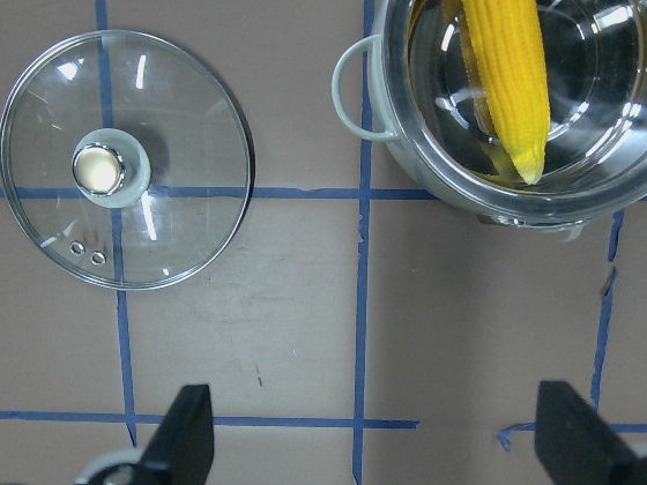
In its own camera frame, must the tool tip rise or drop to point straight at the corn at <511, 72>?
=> Up
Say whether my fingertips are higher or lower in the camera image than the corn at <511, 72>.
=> Lower
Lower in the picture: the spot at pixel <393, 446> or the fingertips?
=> The spot at pixel <393, 446>
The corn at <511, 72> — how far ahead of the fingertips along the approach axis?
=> About 274 mm
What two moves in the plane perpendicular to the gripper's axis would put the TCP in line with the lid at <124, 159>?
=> Left 198 mm / up 65 mm
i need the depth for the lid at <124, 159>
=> About 462 mm
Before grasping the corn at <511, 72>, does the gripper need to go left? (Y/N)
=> N
